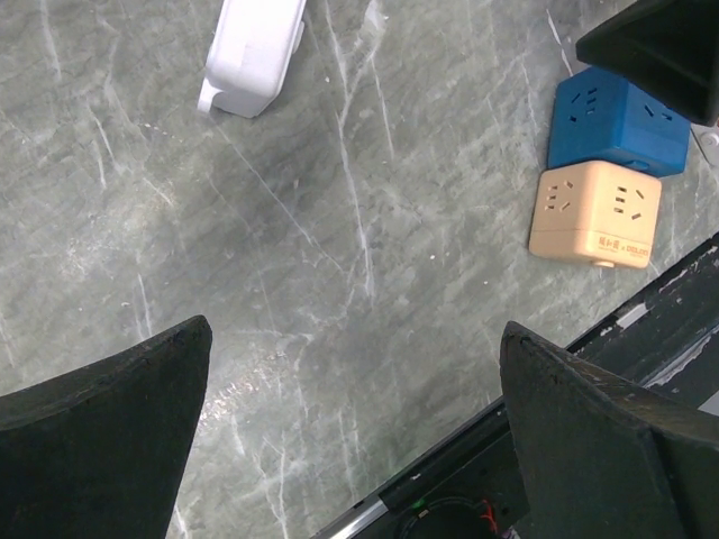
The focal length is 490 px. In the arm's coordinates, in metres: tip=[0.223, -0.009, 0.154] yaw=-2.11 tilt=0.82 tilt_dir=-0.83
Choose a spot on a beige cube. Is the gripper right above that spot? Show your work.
Beige cube: at (599, 199)
Spot straight below the gripper: (292, 275)
Gap right in the image: about 0.168 m
Gap up in the image: about 0.047 m
Image right, in the arm's axes = (cos(yaw), sin(yaw)) = (cos(-2.11), sin(-2.11)) = (-0.513, -0.858)
Image up, in the arm's axes = (-sin(yaw), cos(yaw)) = (0.858, -0.513)
Move = gap right * image right + gap up * image up = 0.168 * (-0.513, -0.858) + 0.047 * (0.858, -0.513) = (-0.046, -0.168) m
Target = tip + move = (0.223, -0.009) + (-0.046, -0.168) = (0.177, -0.177) m
Distance to move = sqrt((-0.046)^2 + (-0.168)^2) = 0.174 m
Lined up (within 0.02 m)? 0.174 >= 0.02, so no
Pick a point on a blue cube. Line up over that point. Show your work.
Blue cube: at (616, 126)
Spot straight below the gripper: (292, 275)
Gap right in the image: about 0.174 m
Gap up in the image: about 0.088 m
Image right, in the arm's axes = (cos(yaw), sin(yaw)) = (cos(-2.11), sin(-2.11)) = (-0.513, -0.858)
Image up, in the arm's axes = (-sin(yaw), cos(yaw)) = (0.858, -0.513)
Move = gap right * image right + gap up * image up = 0.174 * (-0.513, -0.858) + 0.088 * (0.858, -0.513) = (-0.014, -0.194) m
Target = tip + move = (0.223, -0.009) + (-0.014, -0.194) = (0.209, -0.203) m
Distance to move = sqrt((-0.014)^2 + (-0.194)^2) = 0.195 m
Lined up already (within 0.02 m)? 0.195 >= 0.02, so no
